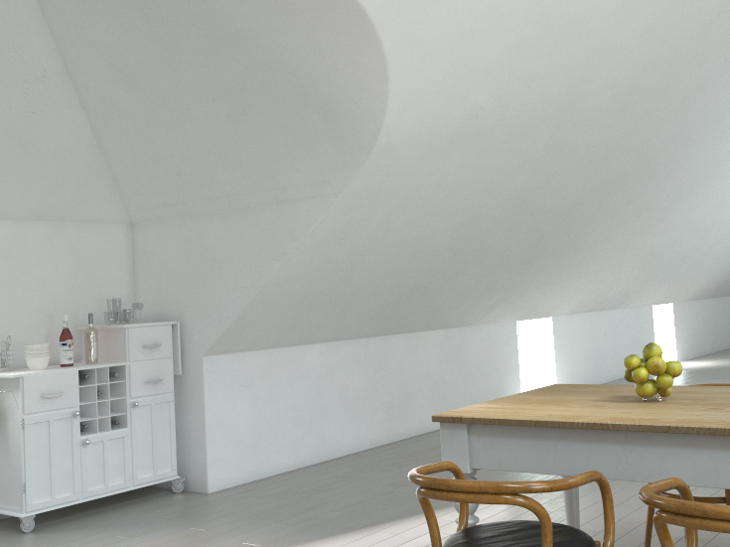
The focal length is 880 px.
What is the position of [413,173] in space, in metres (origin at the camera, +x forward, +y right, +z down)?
(5.49, 0.31, -0.63)

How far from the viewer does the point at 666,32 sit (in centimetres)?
579

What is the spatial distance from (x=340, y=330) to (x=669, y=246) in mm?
5276

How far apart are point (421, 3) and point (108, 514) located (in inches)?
142

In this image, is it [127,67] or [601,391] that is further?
[127,67]

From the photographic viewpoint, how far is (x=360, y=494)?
5.65 metres

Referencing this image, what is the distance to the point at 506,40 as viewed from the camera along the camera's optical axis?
481 cm

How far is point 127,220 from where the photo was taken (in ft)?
21.1

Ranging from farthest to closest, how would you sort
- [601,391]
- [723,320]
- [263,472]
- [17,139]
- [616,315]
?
[723,320] > [616,315] > [263,472] > [17,139] > [601,391]

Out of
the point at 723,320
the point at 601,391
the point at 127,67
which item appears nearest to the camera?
the point at 601,391

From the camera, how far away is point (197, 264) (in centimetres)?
603

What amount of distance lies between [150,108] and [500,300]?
4.39 m

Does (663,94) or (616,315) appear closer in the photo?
(663,94)

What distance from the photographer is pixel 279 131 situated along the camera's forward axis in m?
5.12

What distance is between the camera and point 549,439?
298 cm

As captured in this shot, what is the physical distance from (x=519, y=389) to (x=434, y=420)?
6.37 metres

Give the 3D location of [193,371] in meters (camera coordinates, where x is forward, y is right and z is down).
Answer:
(6.06, -1.17, 0.67)

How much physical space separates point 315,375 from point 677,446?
439cm

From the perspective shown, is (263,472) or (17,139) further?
(263,472)

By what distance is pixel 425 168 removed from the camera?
5.52 m

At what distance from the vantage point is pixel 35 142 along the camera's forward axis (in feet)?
17.7

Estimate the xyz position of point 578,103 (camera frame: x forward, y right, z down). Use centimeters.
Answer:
(595, 146, -116)

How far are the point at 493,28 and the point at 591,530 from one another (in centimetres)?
266
